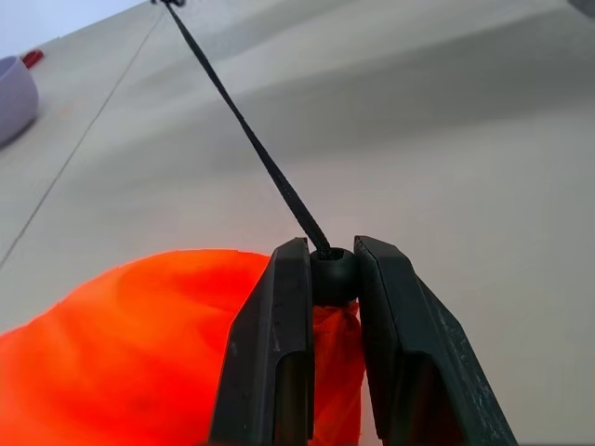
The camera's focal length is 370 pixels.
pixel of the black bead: (334, 273)
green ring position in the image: no green ring in this image
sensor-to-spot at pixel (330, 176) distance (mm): 183
